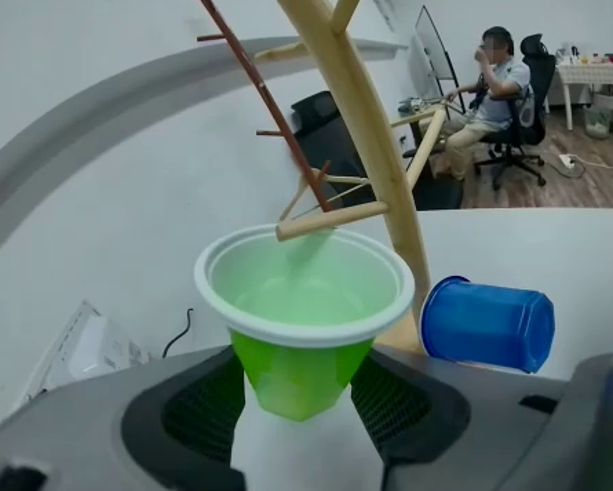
the mug tree at (351,120) range from camera (millimetres): 92
far object the green cup at (303,308) vs the spot at (318,174): spot at (318,174)
depth offset the spot at (314,207) relative to the spot at (447,294) (millimetres): 758
nearer item, the spot at (453,277) vs the spot at (135,242): spot at (453,277)
measured depth of the spot at (185,315) (millimetres): 605
the spot at (448,341) depth estimate (millimetres): 126
